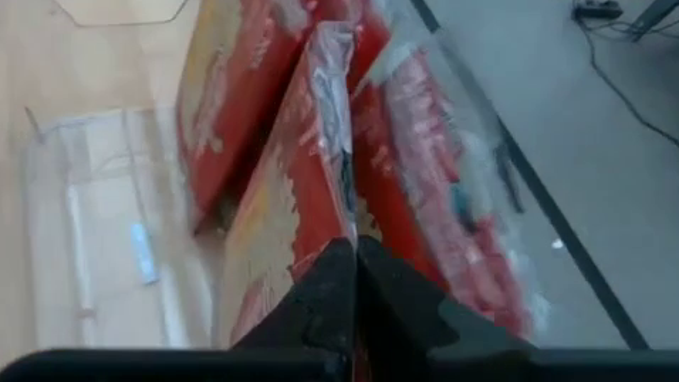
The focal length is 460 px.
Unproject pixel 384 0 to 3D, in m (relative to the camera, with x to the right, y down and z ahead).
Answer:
(0.018, -0.077, 0.184)

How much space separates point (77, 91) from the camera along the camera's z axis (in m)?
0.31

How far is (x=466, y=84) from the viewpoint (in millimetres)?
1770

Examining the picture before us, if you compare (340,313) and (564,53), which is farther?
(564,53)

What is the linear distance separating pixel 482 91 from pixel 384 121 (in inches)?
68.55

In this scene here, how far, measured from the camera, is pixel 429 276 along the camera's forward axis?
0.435 feet

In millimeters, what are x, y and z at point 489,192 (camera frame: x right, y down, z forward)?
(44, 0, 141)

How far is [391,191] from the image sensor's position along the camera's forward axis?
0.14 m

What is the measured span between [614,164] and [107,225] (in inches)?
75.11

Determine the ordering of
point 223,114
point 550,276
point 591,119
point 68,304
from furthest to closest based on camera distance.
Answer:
point 591,119, point 550,276, point 68,304, point 223,114

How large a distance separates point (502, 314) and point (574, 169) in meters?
1.77

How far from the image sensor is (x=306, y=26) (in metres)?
0.16

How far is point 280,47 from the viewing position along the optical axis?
16.4cm

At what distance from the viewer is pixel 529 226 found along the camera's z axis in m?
1.50

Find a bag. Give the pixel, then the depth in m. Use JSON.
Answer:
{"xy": [289, 202], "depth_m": 0.135}

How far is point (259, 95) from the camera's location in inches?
7.12

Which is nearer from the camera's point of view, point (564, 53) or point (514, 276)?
point (514, 276)
